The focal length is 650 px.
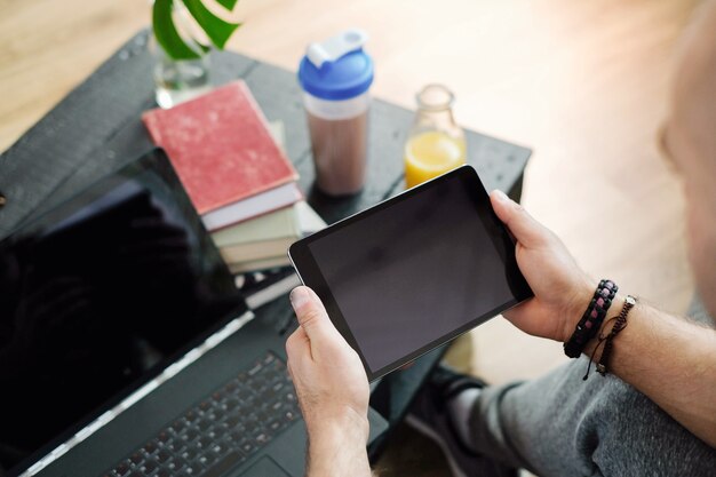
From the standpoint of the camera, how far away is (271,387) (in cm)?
85

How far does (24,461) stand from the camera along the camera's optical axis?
2.53ft

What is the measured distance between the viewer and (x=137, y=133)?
110 cm

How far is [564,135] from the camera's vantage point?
1.71 m

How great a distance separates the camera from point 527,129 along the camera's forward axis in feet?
5.62

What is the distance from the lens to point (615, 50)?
1.88 m

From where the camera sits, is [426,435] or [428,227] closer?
[428,227]

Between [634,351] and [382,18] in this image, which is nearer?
[634,351]

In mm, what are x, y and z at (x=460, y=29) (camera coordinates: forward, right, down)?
(1882, 297, -608)

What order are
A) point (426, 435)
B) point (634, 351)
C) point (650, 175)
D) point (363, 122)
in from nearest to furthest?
1. point (634, 351)
2. point (363, 122)
3. point (426, 435)
4. point (650, 175)

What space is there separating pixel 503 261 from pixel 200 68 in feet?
2.07

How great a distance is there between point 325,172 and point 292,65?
0.79m

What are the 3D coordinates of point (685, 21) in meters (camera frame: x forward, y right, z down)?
(1.92, 0.97, -0.64)

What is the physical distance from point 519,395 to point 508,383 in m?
0.10

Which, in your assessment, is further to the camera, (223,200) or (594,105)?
(594,105)

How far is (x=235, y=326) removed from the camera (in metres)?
0.90

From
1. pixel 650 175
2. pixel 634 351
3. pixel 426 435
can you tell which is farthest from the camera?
pixel 650 175

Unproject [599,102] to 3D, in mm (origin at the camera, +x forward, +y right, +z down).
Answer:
(1775, 663, -373)

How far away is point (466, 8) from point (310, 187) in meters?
1.13

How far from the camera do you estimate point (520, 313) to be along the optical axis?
0.87 meters

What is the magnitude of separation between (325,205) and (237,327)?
0.25 meters

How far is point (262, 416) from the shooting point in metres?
0.83

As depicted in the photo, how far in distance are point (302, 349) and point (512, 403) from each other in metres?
0.50
